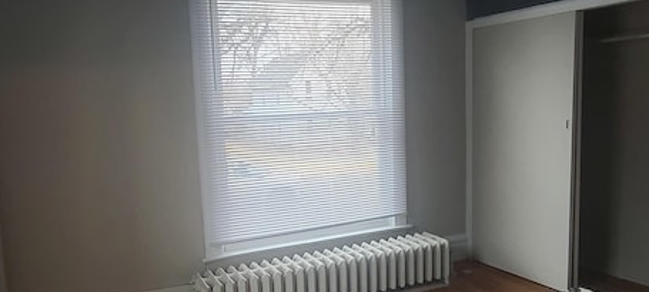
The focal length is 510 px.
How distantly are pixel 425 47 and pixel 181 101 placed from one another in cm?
183

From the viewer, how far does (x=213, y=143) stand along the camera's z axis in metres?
3.12

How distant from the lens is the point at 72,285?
287cm

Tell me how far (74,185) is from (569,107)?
3014mm

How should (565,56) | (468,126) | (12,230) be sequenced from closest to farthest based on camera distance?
1. (12,230)
2. (565,56)
3. (468,126)

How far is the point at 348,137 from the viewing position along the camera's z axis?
11.6 feet

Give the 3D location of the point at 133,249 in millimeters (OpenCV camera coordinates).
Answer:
(-1135, 619, 3000)

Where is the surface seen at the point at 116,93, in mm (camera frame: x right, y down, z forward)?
(-1184, -299, 2898)

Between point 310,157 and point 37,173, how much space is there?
1.60m

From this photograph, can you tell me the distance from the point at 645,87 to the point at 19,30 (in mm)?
3778

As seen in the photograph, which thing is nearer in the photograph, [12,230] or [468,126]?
[12,230]

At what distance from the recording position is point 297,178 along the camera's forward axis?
11.0 feet

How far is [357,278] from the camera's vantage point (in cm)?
330

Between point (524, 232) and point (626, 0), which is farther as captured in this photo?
point (524, 232)

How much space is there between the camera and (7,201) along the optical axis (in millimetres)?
2717

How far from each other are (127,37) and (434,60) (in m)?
2.16

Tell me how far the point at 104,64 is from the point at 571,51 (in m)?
2.78

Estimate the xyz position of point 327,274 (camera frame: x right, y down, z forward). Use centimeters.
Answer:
(2, 81, 319)

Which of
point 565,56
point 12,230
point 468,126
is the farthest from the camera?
point 468,126

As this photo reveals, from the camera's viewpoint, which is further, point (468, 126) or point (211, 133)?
point (468, 126)

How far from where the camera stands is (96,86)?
112 inches

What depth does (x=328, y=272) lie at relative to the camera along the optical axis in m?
3.20

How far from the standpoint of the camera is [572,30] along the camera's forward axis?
321 cm
